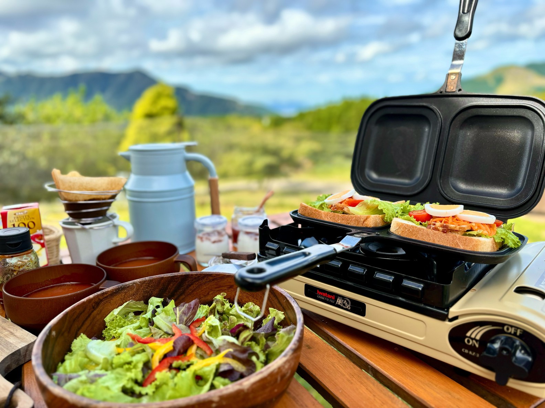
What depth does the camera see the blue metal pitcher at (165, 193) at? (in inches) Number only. 33.5
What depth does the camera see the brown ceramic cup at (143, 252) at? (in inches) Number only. 29.9
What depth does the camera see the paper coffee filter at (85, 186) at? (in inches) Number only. 29.4
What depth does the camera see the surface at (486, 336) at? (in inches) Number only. 19.4
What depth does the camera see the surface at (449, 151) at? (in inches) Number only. 31.0
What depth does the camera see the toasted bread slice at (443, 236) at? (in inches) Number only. 22.8
